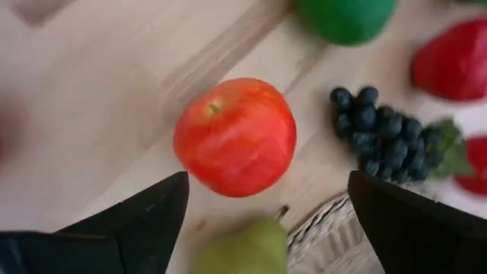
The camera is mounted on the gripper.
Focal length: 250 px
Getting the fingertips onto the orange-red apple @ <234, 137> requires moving 16 mm left, 12 mm up and 21 mm forward.
